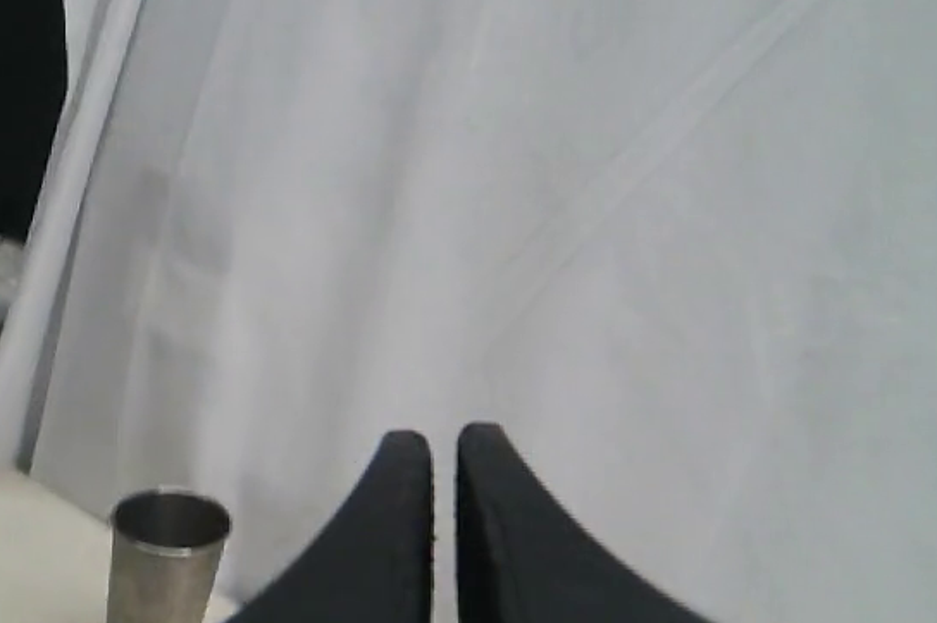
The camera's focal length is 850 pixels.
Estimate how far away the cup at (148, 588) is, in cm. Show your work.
True size ≈ 7.5 cm
Opposite edges: (108, 586), (210, 592)
Size in pixels = √((210 − 108)² + (592 − 586)²) = 102 px
Distance = focal length × true size / size in pixels = 850 × 7.5 / 102 = 62.5 cm
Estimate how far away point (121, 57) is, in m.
0.695
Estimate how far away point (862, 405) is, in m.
0.543
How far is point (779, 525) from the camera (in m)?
0.578
